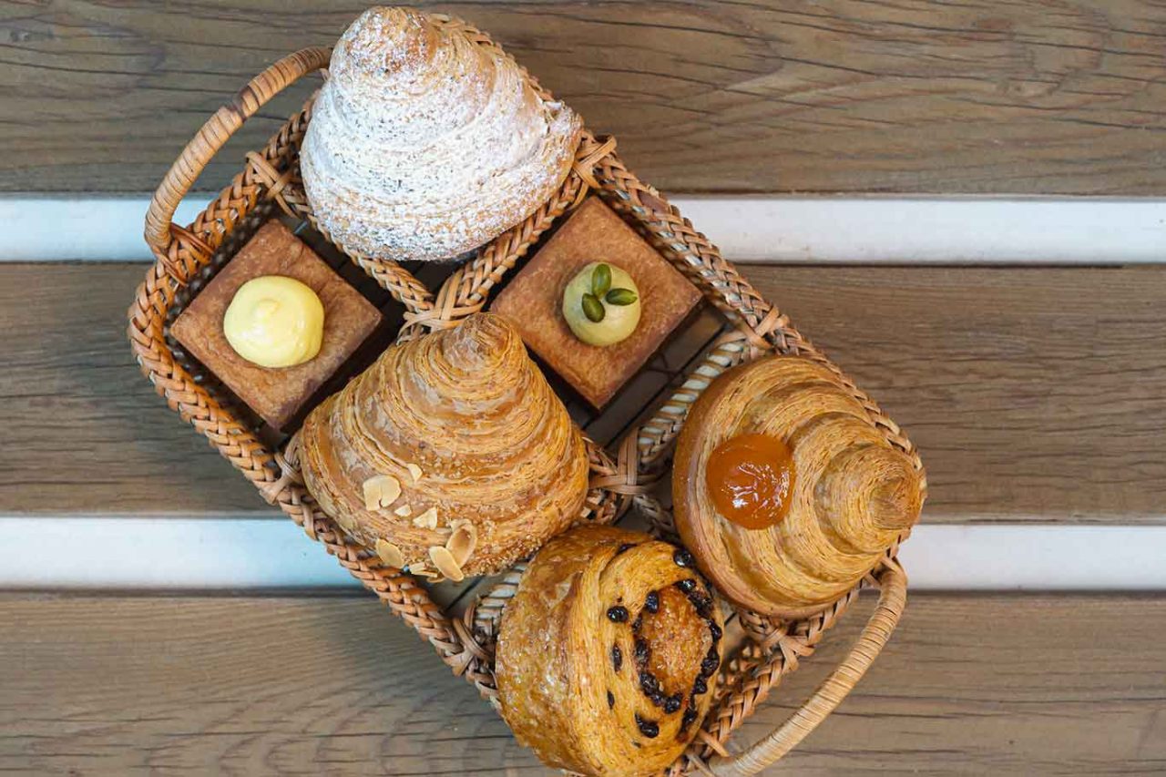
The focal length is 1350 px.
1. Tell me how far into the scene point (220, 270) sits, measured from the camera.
59.8 centimetres
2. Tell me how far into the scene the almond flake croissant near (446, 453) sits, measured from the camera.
51.9 centimetres
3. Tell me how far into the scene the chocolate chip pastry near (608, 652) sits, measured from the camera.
53.2 centimetres
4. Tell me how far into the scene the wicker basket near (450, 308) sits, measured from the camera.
56.4 centimetres
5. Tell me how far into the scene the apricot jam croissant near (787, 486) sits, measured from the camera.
53.2 centimetres
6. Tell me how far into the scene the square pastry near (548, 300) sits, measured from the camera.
58.8 centimetres
